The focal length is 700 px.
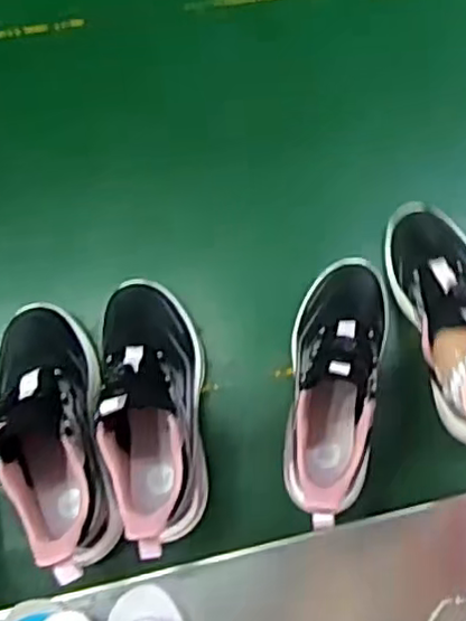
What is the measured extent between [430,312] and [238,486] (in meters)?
0.261

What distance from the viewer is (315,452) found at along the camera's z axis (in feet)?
2.267

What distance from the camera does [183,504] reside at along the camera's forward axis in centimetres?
66.2

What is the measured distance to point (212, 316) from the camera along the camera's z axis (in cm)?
87.2

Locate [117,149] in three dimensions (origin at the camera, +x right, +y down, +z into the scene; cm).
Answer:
(-13.4, -19.6, 85.3)

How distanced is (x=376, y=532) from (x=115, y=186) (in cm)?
55.4

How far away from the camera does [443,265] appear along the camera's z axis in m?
0.666

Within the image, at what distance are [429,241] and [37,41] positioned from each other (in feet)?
1.729

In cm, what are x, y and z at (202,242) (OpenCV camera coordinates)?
(-3.4, -8.8, 88.5)

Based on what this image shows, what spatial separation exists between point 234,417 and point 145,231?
26.5cm

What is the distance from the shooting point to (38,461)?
27.65 inches

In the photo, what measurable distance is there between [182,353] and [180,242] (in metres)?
0.207

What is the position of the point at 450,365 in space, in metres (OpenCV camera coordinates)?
(0.181, 0.044, 0.564)

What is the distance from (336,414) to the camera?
2.269 feet

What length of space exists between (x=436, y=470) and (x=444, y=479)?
0.012 m

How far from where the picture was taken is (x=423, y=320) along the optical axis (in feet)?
2.123

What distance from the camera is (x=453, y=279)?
638 millimetres

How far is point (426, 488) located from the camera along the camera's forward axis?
26.99 inches
